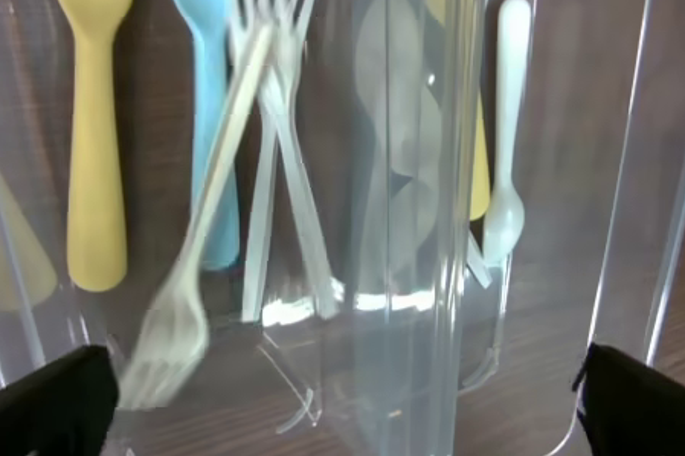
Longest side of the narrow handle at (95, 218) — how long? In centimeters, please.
about 10.2 cm
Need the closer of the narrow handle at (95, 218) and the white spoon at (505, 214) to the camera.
the narrow handle
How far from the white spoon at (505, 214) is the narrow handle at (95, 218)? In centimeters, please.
about 22.6 cm
